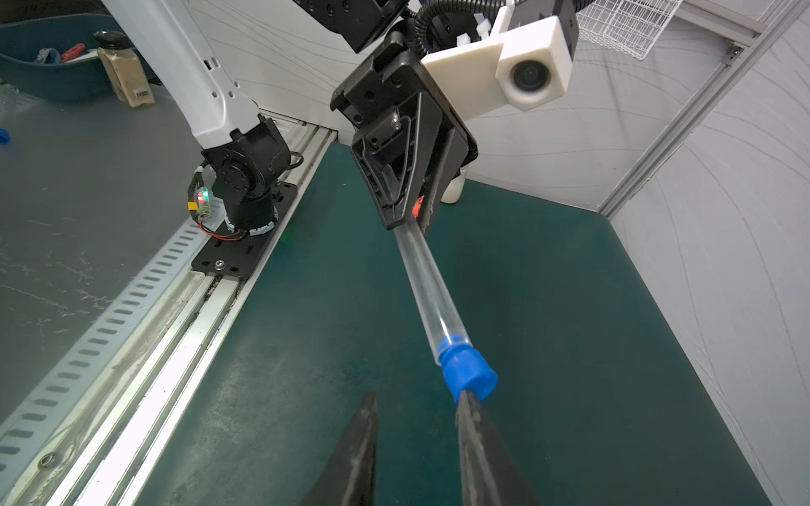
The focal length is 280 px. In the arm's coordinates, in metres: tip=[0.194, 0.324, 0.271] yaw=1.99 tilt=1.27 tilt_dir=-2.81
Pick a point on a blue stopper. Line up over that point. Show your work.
Blue stopper: pixel (467, 372)
Spot straight below the gripper: (335, 503)
Gap right in the picture ≈ 0.014 m
Gap up in the picture ≈ 0.008 m
Picture right, in the arm's axes = (cos(yaw), sin(yaw)) = (cos(1.99), sin(1.99)) = (-0.407, 0.913)
Picture up, in the arm's axes = (-sin(yaw), cos(yaw)) = (-0.913, -0.407)
Move = gap right · picture right + gap up · picture up = 0.014 · (-0.407, 0.913) + 0.008 · (-0.913, -0.407) = (-0.013, 0.010) m
New position = tip + move = (0.194, 0.324) + (-0.013, 0.010) = (0.181, 0.334) m
Distance to move = √((-0.013)² + 0.010²) = 0.016 m
Lined up before the move (within 0.02 m)? 0.016 < 0.02, so yes
